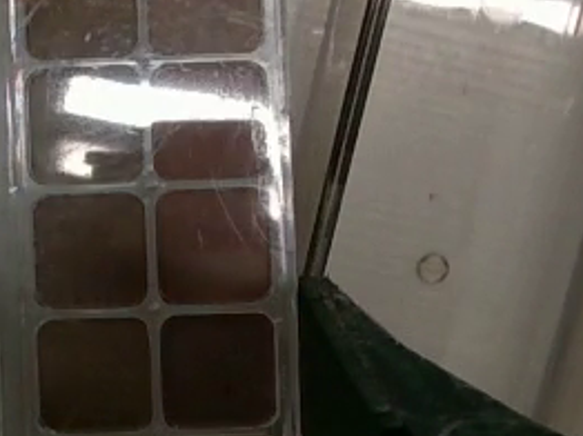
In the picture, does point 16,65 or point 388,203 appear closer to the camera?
point 16,65

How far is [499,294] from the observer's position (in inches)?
9.67

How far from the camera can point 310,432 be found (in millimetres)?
130

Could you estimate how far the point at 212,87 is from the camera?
0.146m

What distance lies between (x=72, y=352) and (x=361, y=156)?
4.47 inches

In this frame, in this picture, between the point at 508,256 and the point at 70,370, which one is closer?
the point at 70,370

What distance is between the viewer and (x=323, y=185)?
0.236 meters

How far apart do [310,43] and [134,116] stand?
95 mm

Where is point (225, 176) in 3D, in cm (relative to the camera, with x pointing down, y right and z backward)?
(-0.7, -1.1, -14.7)

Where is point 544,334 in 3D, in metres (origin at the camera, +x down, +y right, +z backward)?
(0.031, 0.067, -0.248)

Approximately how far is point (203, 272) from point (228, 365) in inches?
0.65

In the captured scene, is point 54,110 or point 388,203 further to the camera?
point 388,203

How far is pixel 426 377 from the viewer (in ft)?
0.331

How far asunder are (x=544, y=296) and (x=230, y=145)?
131mm

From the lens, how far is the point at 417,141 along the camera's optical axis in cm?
23.7

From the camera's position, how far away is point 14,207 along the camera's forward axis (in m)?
0.143

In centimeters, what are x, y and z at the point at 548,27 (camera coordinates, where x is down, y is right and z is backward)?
(-4.9, 6.6, -23.5)

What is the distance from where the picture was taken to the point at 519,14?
0.767 ft

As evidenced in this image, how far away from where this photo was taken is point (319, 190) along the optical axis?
23.6cm

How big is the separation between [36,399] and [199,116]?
2.17 inches

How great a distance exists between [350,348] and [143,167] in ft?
0.175
